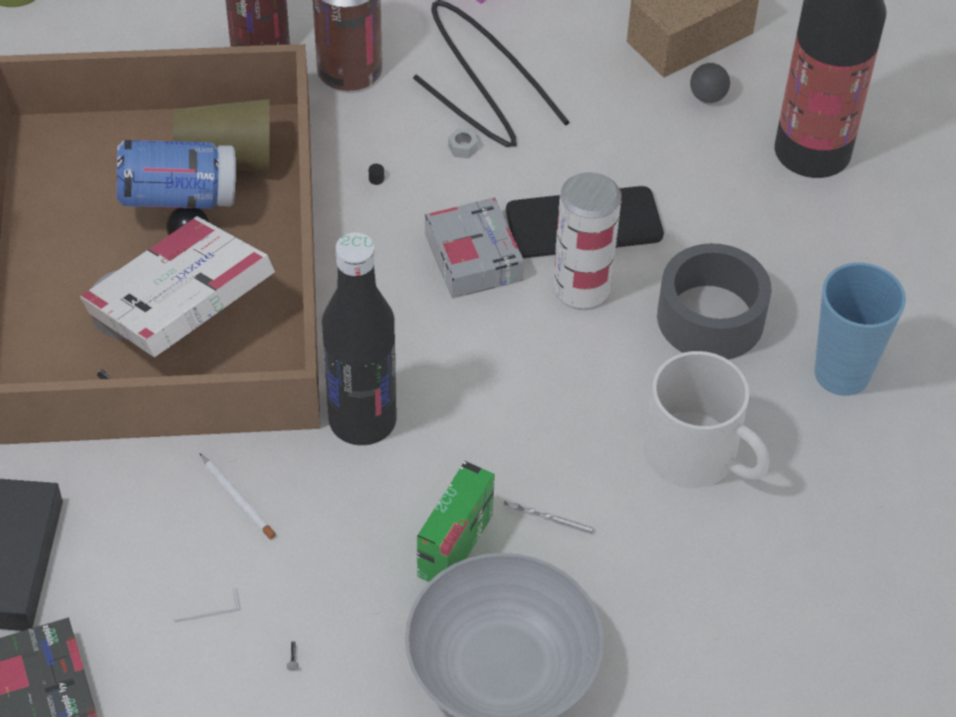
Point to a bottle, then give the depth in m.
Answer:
(358, 349), 1.625 m

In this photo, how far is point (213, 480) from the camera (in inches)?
67.34

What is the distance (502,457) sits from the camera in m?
1.731

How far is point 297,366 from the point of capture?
1781mm

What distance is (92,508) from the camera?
1.691 m

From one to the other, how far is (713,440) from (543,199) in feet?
1.149

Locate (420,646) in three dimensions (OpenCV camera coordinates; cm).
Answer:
(-4.6, 22.9, 159.0)

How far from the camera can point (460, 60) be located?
2.014 m

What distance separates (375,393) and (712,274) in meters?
0.356

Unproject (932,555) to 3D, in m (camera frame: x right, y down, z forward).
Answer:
(0.382, 0.165, 1.680)

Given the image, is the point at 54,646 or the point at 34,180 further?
the point at 34,180

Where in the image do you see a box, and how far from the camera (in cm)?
[473, 247], 183.4 cm

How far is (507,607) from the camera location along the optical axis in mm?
1632

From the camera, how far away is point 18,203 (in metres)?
1.890

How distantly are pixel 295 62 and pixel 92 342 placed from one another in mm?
348

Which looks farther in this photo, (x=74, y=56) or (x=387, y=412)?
(x=74, y=56)

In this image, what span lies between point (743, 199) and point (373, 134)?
1.195ft

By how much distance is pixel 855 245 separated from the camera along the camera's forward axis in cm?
188.4
